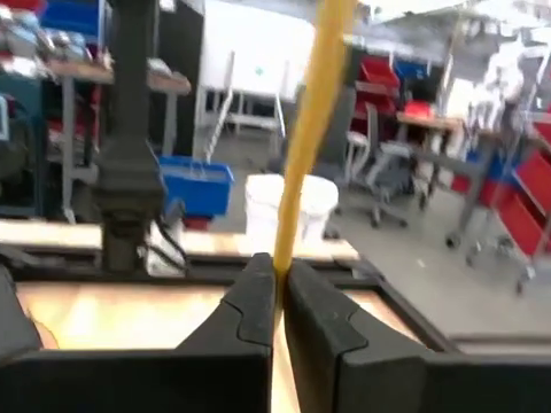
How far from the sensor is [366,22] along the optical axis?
4.650 m

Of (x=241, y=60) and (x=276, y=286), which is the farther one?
(x=241, y=60)

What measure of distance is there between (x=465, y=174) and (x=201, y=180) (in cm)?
237.0

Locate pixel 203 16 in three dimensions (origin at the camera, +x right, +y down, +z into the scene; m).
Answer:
(-0.698, -1.834, 3.534)

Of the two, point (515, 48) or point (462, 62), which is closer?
point (515, 48)

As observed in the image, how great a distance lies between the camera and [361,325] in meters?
0.068

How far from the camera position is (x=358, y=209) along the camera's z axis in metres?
3.760

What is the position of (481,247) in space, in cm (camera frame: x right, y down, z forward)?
(163.8, 32.7, 310.4)

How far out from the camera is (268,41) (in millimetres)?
3968

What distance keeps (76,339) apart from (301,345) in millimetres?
352

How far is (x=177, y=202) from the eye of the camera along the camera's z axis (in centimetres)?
63.4

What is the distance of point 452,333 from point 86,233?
1935mm

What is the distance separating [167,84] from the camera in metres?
1.984

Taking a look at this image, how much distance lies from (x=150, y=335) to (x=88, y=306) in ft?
0.285

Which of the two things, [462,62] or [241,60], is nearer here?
[241,60]

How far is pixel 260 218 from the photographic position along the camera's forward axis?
1.627 meters

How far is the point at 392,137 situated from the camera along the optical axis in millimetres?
3883

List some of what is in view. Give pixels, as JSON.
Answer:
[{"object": "yellow-tan cord", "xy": [311, 126]}]
